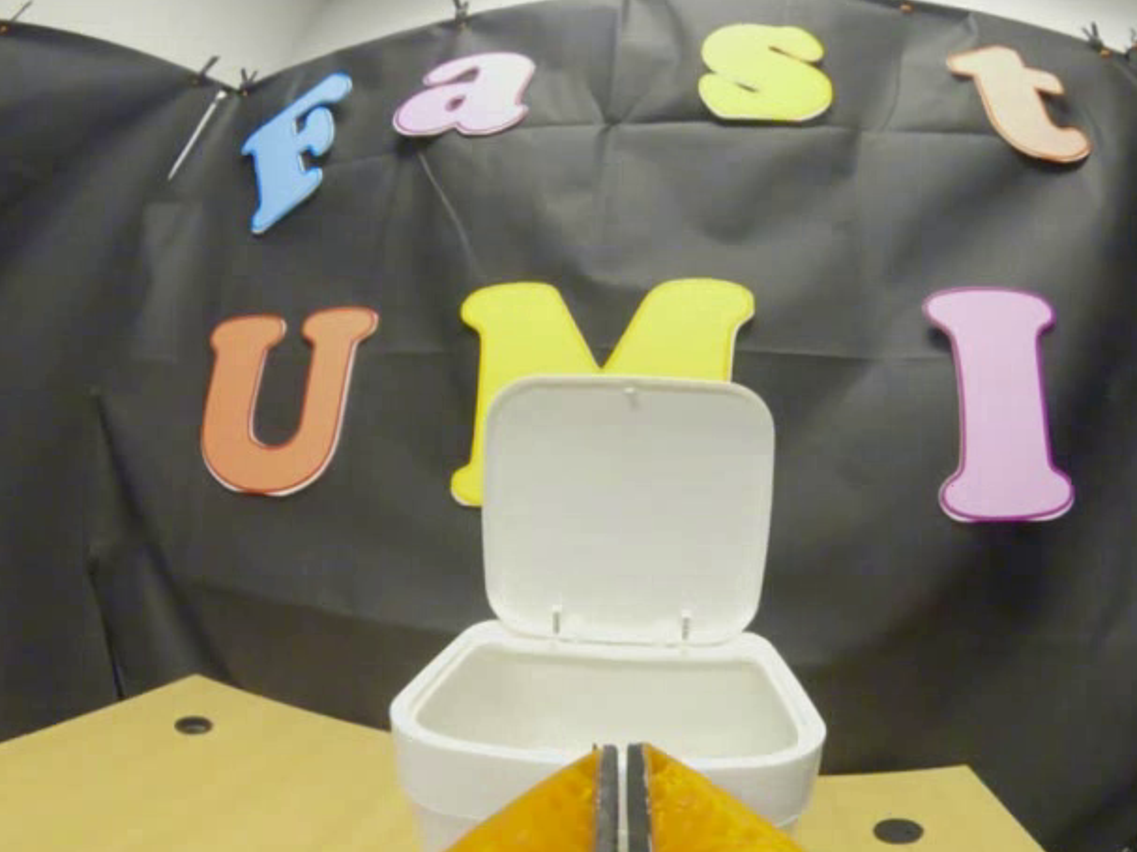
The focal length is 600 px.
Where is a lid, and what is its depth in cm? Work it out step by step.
Pixel: (626, 476)
Edges: (483, 503), (768, 515)
Size in pixels = sqrt((768 - 483)^2 + (515 - 503)^2) = 285 px
Actual size: about 18.4 cm
Distance = focal length * actual size / size in pixels = 600 * 18.4 / 285 = 38.7 cm
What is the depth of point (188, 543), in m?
0.709
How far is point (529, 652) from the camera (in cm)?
38.7
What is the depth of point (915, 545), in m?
0.574
